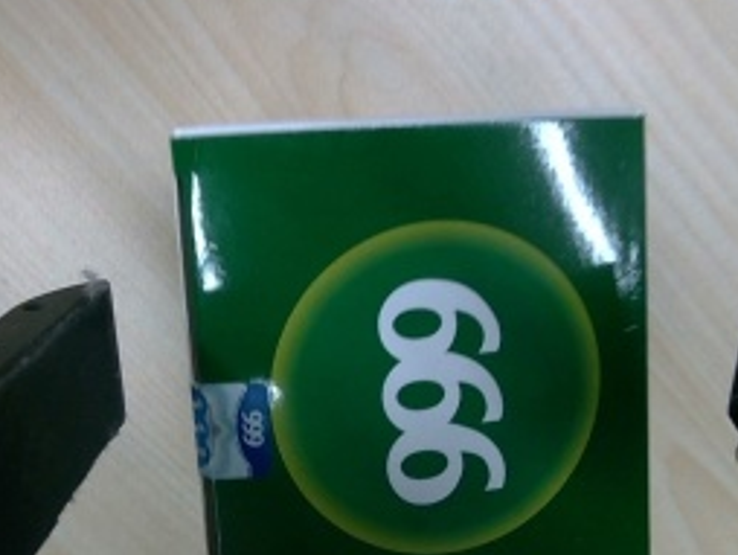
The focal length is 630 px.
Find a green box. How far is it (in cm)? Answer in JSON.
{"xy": [414, 251], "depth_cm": 9.6}
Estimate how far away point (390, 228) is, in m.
0.10
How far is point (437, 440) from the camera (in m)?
0.10
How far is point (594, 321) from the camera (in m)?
0.10
